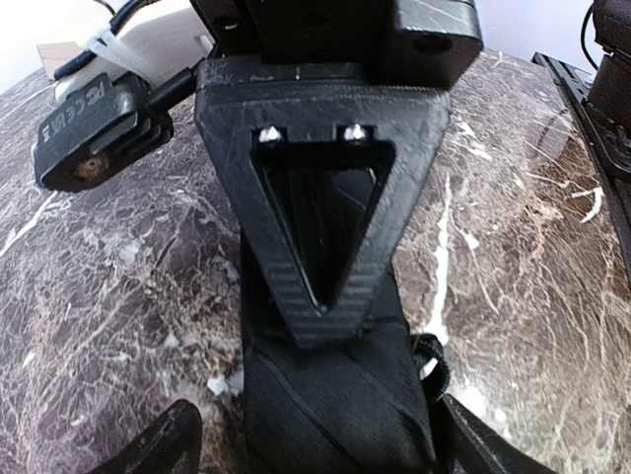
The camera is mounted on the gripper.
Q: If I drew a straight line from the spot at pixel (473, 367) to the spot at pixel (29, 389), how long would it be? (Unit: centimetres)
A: 17.5 centimeters
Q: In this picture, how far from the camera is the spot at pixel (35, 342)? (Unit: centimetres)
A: 11.0 centimeters
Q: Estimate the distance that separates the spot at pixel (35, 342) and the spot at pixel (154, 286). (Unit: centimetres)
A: 6.3 centimeters
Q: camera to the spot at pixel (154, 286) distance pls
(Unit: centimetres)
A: 13.0 centimeters
